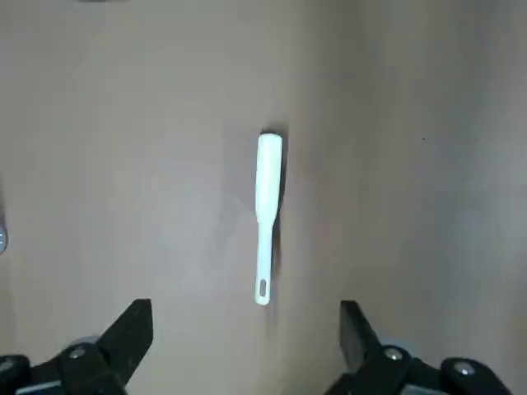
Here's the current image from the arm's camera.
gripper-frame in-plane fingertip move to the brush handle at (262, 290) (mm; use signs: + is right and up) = -2, -139
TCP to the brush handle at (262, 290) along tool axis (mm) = 353
